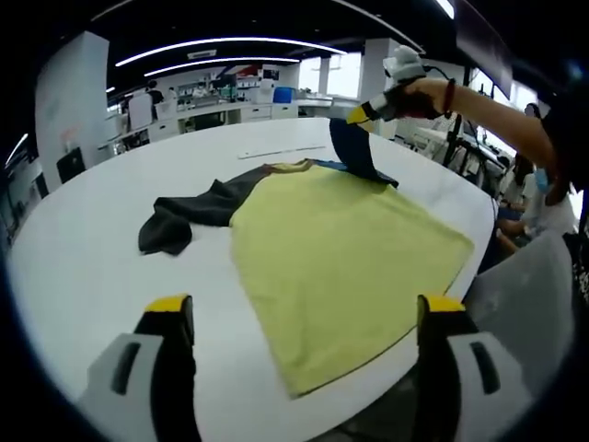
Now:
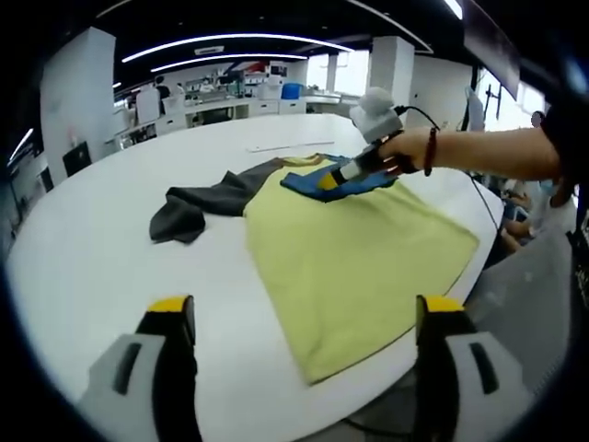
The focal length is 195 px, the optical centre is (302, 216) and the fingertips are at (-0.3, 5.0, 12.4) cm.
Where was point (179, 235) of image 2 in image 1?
[166, 247]
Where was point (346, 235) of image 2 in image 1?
[335, 243]
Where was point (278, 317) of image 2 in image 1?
[263, 329]
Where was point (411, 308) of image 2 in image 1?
[405, 314]
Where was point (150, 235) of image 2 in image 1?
[139, 246]
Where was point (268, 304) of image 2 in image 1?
[252, 316]
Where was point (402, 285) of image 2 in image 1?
[393, 295]
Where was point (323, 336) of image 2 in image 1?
[309, 348]
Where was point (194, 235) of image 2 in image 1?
[181, 246]
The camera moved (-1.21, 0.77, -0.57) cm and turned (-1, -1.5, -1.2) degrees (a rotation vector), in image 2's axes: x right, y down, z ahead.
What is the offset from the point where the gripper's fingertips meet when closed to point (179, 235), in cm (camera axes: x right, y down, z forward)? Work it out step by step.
Same point in image 1: (166, 247)
Lens distortion: too large to triangulate
Estimated depth ≈ 24.8 cm
Right of the camera ≈ -18.4 cm
Down from the camera ≈ 2.8 cm
Offset = (right, down, depth) − fingertips = (-18.4, 2.8, 24.8) − (-0.3, 5.0, 12.4) = (-18.1, -2.2, 12.4) cm
Between the fingers? no
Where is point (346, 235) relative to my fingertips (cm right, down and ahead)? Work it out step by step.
Same point in image 1: (335, 243)
Lens distortion: small
Without the rotation = (335, 243) rotated by (1, 1.5, 1.2) degrees = (340, 240)
Parallax in x = 340 − 346 = -6 px, too small to triangulate
Estimated depth ≈ 27.1 cm
Right of the camera = (x − centre x) × depth ÷ focal length = (346 − 302) × 27.1 ÷ 195 = 6.1 cm
Down from the camera = (y − centre y) × depth ÷ focal length = (235 − 216) × 27.1 ÷ 195 = 2.6 cm
Offset = (right, down, depth) − fingertips = (6.1, 2.6, 27.1) − (-0.3, 5.0, 12.4) = (6.4, -2.4, 14.7) cm
Between the fingers? no
